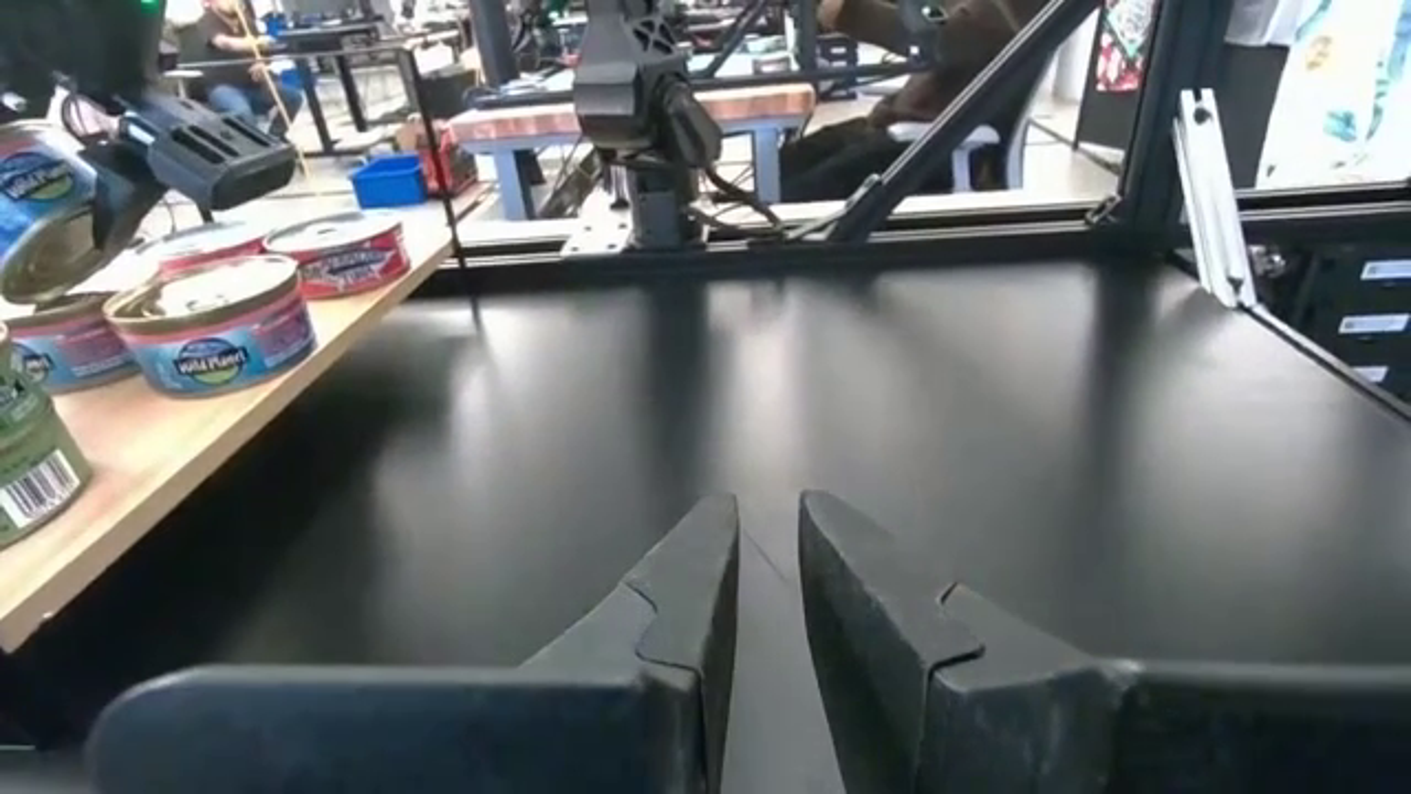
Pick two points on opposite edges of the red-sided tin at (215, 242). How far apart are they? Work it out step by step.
True span ≈ 7.0 cm
Edge pixels: (148, 257), (266, 231)
Span in pixels = √((266 - 148)² + (257 - 231)²) = 121 px
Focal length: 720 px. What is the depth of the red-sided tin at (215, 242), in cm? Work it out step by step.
Depth = focal length · true span / span in pixels = 720 · 7.0 / 121 = 41.7 cm
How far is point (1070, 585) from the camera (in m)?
0.25
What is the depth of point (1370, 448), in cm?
30.4
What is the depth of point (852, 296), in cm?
48.9
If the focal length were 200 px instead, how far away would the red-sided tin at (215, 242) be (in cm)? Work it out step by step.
Depth = focal length · true span / span in pixels = 200 · 7.0 / 121 = 11.6 cm
